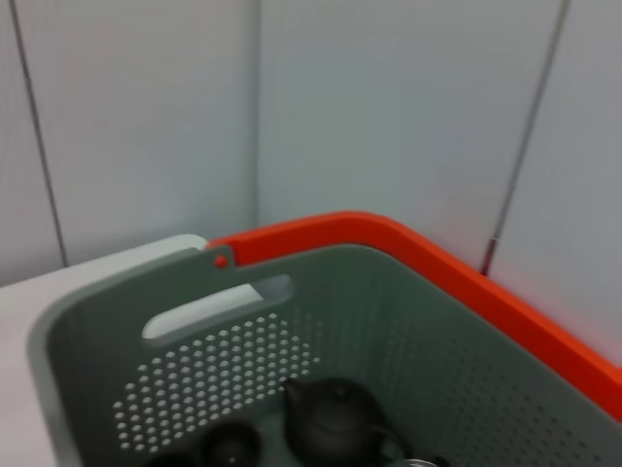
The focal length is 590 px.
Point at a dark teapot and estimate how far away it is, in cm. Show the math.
Position in the image: (335, 422)
Edge pixels: (285, 422), (387, 422)
Span in the image = 387 - 285 = 102 px
Actual span ≈ 8.1 cm
Depth = focal length * actual span / span in the image = 590 * 8.1 / 102 = 46.9 cm
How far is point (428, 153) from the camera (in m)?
0.458
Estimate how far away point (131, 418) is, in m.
0.403
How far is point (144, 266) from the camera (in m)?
0.362
